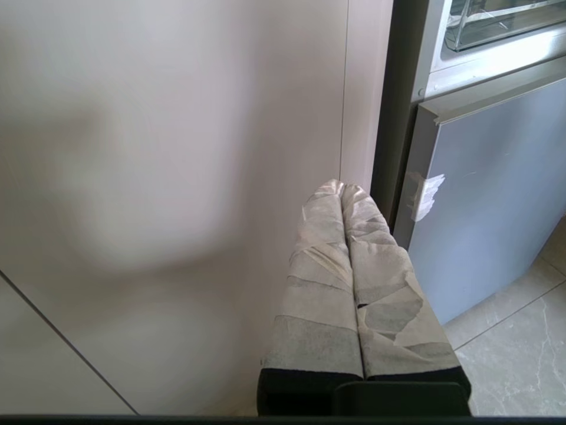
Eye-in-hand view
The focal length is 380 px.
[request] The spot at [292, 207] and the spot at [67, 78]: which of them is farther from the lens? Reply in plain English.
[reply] Measured from the camera, the farther of the spot at [292, 207] and the spot at [67, 78] is the spot at [292, 207].
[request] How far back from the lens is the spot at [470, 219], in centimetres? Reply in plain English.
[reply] From the lens, the spot at [470, 219] is about 74.5 cm away.
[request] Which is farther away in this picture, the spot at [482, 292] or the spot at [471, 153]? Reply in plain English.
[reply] Of the two, the spot at [482, 292] and the spot at [471, 153], the farther is the spot at [482, 292].
